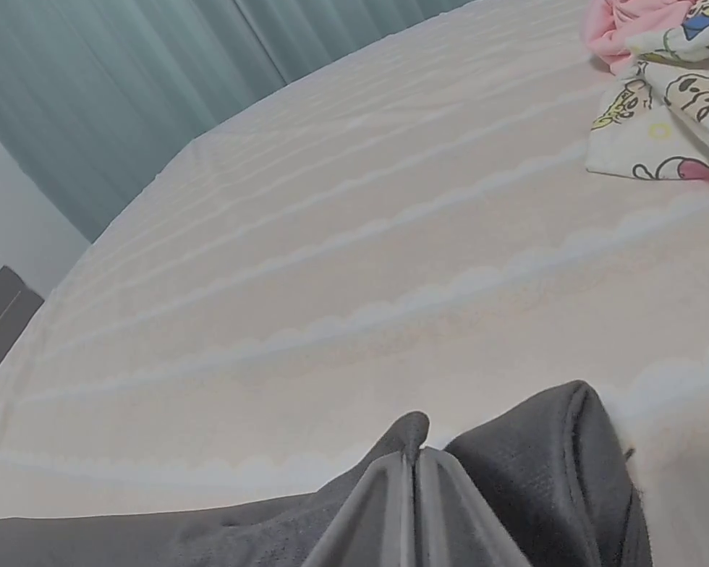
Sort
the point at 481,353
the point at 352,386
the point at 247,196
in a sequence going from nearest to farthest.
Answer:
the point at 481,353 → the point at 352,386 → the point at 247,196

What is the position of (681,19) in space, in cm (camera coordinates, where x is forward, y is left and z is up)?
(17.3, -23.6, 19.5)

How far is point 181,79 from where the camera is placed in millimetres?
1422

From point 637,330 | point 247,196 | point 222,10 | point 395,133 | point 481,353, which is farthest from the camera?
point 222,10

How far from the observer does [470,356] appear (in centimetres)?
14.9

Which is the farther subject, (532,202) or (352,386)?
(532,202)

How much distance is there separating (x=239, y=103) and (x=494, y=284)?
1.610 metres

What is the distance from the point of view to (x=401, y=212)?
24.6 centimetres

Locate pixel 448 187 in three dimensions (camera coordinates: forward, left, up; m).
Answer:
(0.239, -0.062, 0.064)

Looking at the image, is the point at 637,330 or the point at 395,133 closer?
the point at 637,330

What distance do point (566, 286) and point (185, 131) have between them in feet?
6.053

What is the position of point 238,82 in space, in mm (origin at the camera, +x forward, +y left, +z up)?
(1406, 495, 812)

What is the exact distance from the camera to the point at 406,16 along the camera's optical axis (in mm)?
1150

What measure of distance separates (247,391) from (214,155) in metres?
0.727

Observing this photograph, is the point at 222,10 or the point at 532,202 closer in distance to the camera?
the point at 532,202

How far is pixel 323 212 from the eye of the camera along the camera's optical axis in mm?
303

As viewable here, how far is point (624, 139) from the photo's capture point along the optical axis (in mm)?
166

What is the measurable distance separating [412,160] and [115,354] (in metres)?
0.332

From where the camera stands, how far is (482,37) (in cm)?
48.6

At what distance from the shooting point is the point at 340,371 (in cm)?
18.0

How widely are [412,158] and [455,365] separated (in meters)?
0.201

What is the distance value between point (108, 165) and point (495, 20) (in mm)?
1995

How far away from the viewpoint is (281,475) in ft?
0.511
